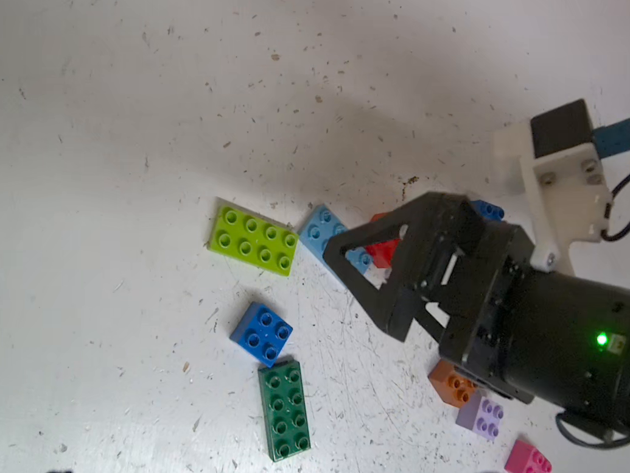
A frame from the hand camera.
width (the blue square lego brick seen at (x=261, y=334))	1.4 in
